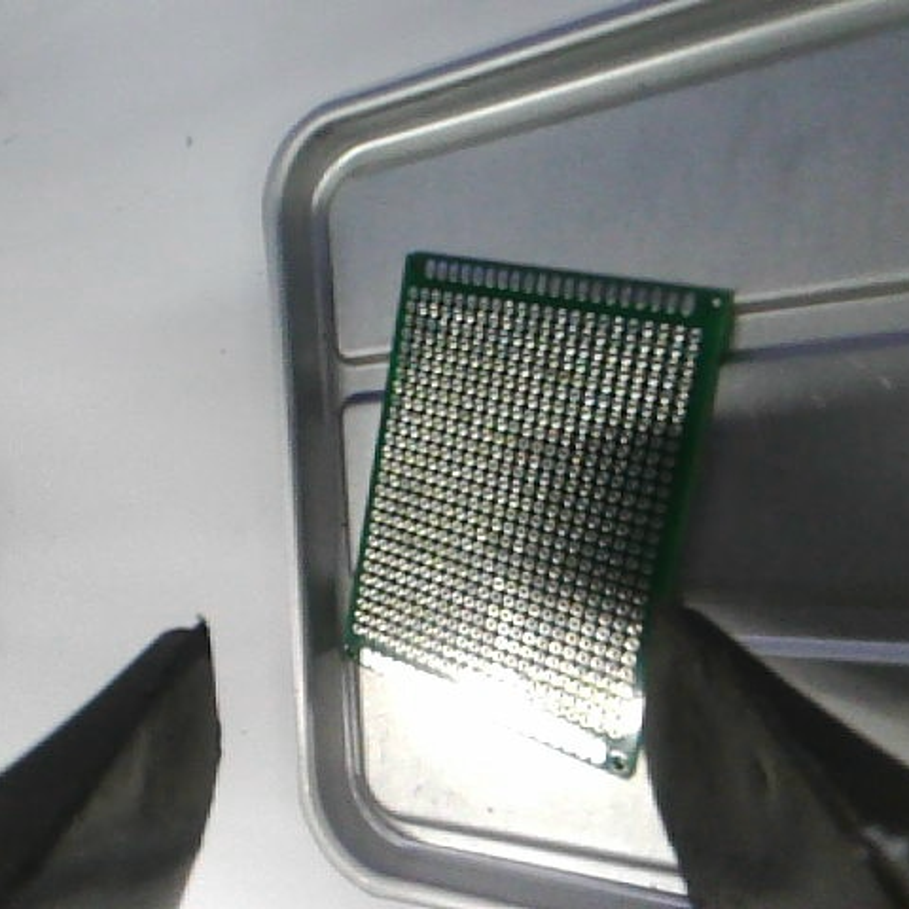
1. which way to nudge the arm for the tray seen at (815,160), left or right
Right, I think.
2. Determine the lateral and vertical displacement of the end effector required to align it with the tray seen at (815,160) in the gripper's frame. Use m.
You'd move 0.056m right and 0.060m up.
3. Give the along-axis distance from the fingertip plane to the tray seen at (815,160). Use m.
The tray seen at (815,160) is 0.047m ahead.
